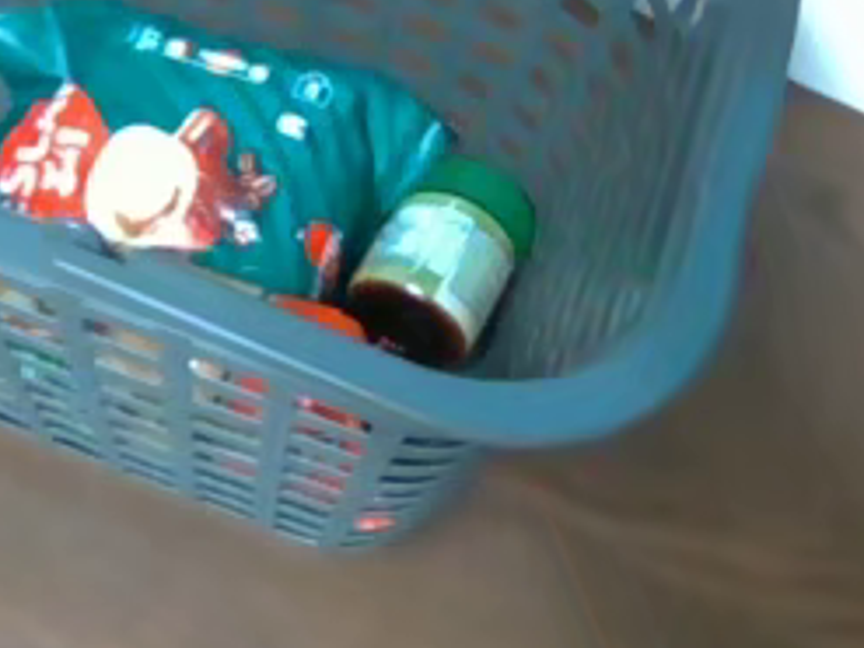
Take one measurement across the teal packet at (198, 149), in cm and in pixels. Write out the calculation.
Actual span ≈ 20.7 cm
Endpoints: (11, 97), (392, 203)
Span in the image = sqrt((392 - 11)^2 + (203 - 97)^2) = 395 px
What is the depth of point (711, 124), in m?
0.342
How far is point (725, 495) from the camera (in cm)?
60.2
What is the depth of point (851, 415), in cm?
62.9
